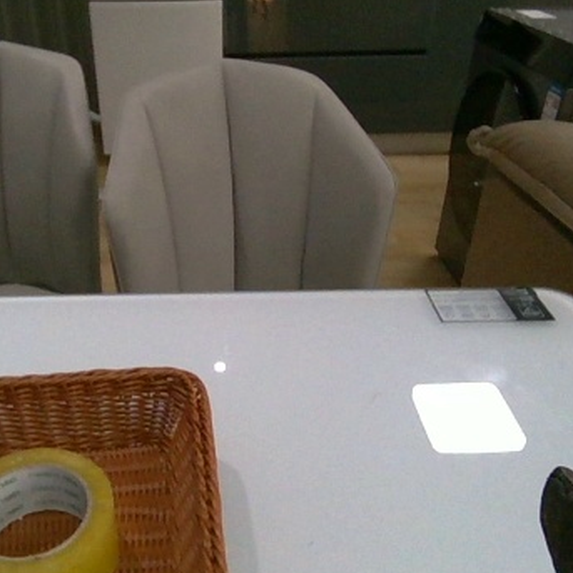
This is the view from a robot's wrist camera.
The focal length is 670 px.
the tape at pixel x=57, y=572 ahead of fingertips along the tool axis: 21 centimeters
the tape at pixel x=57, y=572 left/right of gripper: left
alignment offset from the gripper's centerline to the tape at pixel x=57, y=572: left 11 centimeters; down 27 centimeters
